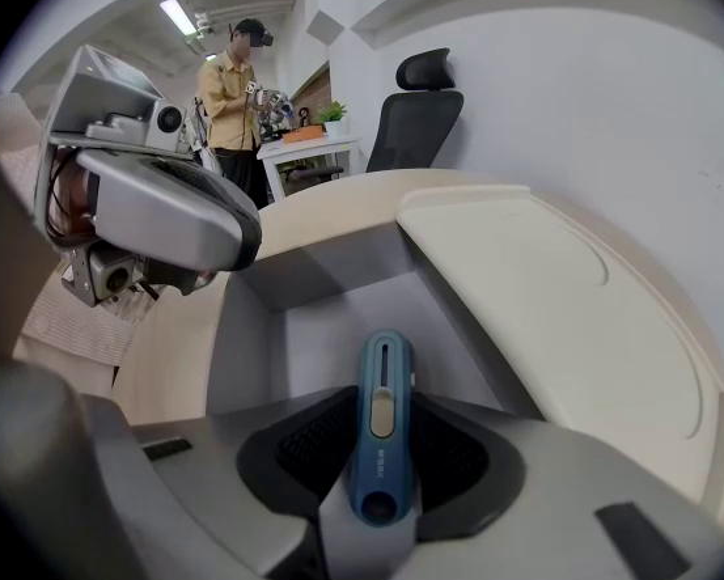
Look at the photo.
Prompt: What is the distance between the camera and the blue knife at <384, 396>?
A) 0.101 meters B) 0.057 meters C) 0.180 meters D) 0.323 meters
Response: A) 0.101 meters

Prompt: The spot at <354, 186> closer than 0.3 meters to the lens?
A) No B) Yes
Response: A) No

